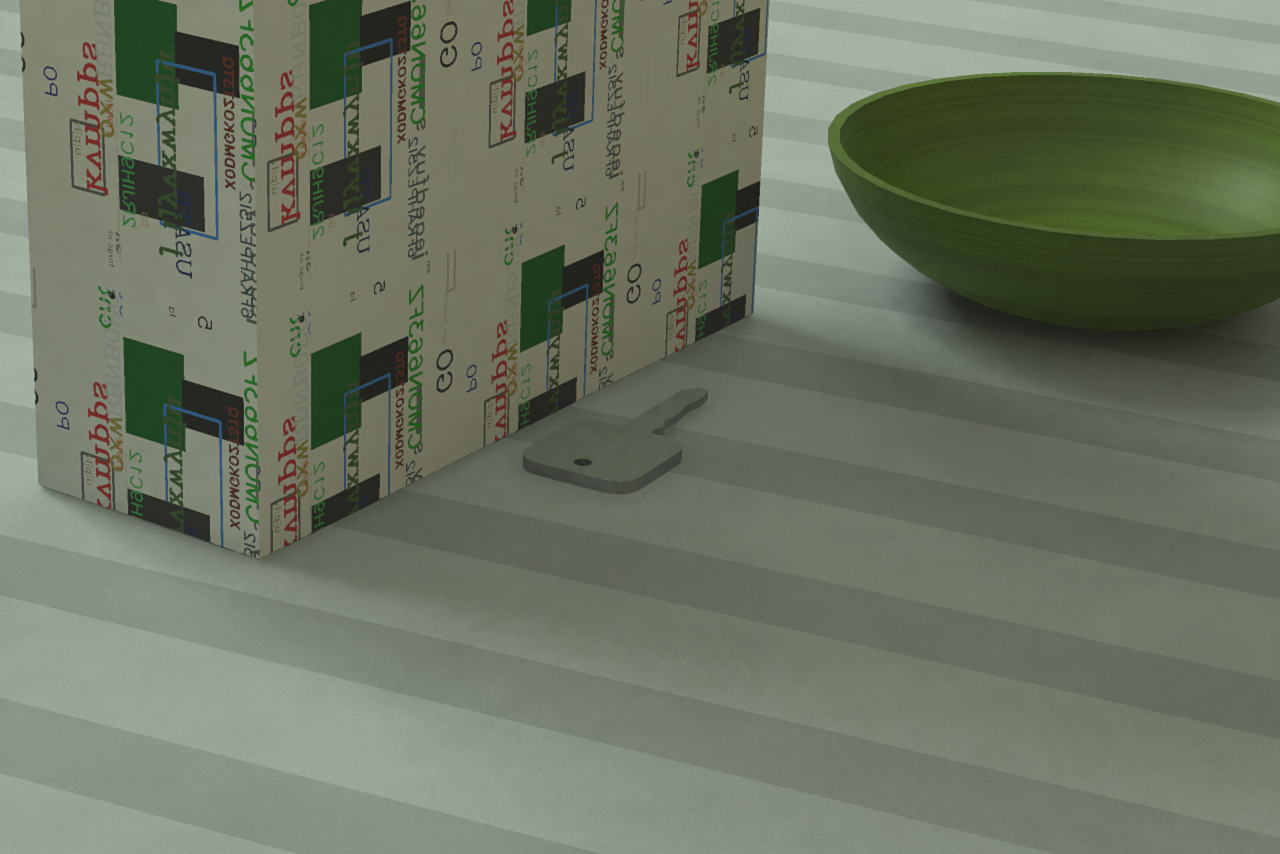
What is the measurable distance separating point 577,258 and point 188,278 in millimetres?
109

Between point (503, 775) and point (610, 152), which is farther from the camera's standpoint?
point (610, 152)

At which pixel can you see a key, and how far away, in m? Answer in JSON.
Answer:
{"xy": [614, 448], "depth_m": 0.683}

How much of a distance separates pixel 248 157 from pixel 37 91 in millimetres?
54

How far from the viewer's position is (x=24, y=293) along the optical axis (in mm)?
767

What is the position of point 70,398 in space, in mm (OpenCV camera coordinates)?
(-114, -6, 647)

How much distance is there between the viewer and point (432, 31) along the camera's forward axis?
63.6cm

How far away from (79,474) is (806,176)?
0.283 meters

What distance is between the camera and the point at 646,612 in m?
0.615

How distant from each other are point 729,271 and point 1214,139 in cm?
15.4

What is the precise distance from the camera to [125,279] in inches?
24.72

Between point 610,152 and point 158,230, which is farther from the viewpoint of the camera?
point 610,152

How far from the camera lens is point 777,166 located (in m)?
0.880

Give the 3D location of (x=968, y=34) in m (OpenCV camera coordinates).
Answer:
(0.103, -0.123, 1.015)

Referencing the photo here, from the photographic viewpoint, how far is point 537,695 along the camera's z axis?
581 mm

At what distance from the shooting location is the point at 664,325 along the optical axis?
737mm

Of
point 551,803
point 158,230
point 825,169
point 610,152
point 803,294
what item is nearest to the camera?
point 551,803

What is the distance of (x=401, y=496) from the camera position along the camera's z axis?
66.3 cm
